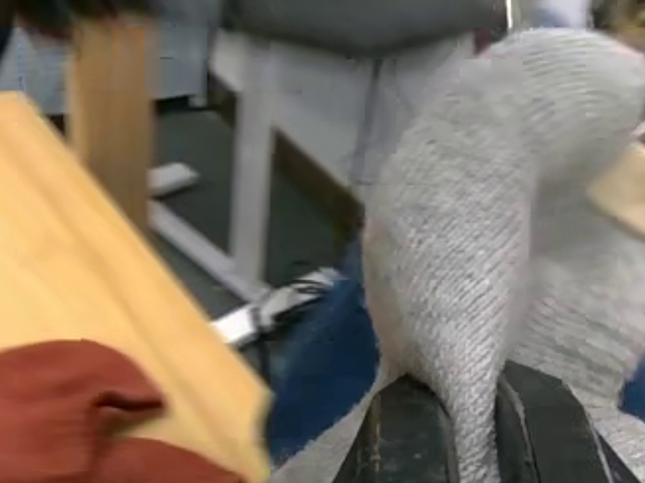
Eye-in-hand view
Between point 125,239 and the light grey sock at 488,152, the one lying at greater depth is point 125,239.
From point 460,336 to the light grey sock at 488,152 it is 0.023 m.
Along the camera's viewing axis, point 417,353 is 0.085 m out.
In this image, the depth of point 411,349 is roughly 0.086 m.
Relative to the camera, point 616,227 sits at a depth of 0.107 m.
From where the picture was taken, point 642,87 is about 0.104 m away.
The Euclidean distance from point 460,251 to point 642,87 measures 0.039 m.
